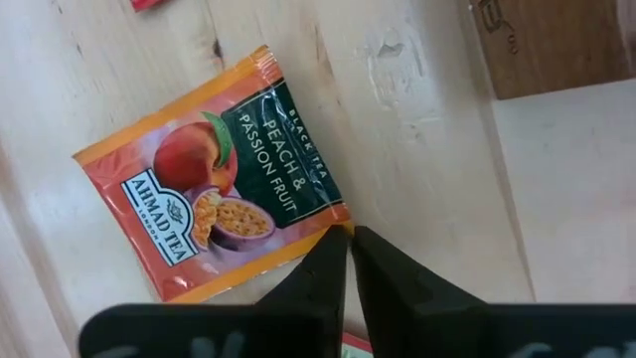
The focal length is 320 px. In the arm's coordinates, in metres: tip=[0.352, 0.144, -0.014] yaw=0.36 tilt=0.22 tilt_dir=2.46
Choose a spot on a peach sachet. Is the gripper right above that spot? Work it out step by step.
Peach sachet: at (214, 203)
Where the gripper would land: (350, 236)
Gap right in the image ≈ -0.041 m
Gap up in the image ≈ 0.013 m
Image right, in the arm's axes = (cos(yaw), sin(yaw)) = (cos(0.36), sin(0.36)) = (0.936, 0.352)
Image up, in the arm's axes = (-sin(yaw), cos(yaw)) = (-0.352, 0.936)
Move = gap right × image right + gap up × image up = -0.041 × (0.936, 0.352) + 0.013 × (-0.352, 0.936) = (-0.043, -0.002) m
Goal = tip + move = (0.352, 0.144) + (-0.043, -0.002) = (0.309, 0.142) m
Length of the move = √((-0.043)² + (-0.002)²) = 0.043 m
Lined up (within 0.02 m)? 0.043 ≥ 0.02, so no
